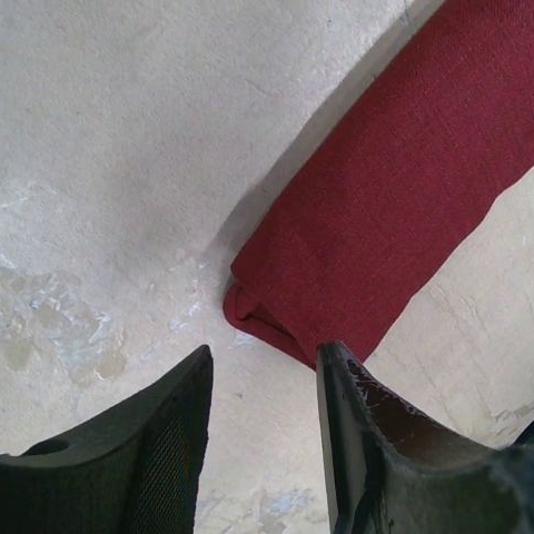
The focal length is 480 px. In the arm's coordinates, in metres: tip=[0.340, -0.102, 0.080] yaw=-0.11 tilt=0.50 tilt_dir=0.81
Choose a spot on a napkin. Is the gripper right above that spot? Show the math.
Napkin: at (442, 167)
Spot straight below the gripper: (238, 284)
Error right in the image ~ 0.084 m
Error up in the image ~ 0.042 m
Image right, in the arm's axes = (cos(yaw), sin(yaw)) = (cos(-0.11), sin(-0.11)) = (0.994, -0.110)
Image up, in the arm's axes = (-sin(yaw), cos(yaw)) = (0.110, 0.994)
Move = error right * image right + error up * image up = 0.084 * (0.994, -0.110) + 0.042 * (0.110, 0.994) = (0.088, 0.033) m
Goal = tip + move = (0.340, -0.102) + (0.088, 0.033) = (0.428, -0.069) m
Length of the move = sqrt(0.088**2 + 0.033**2) = 0.094 m
Lined up (within 0.02 m)? 0.094 >= 0.02, so no
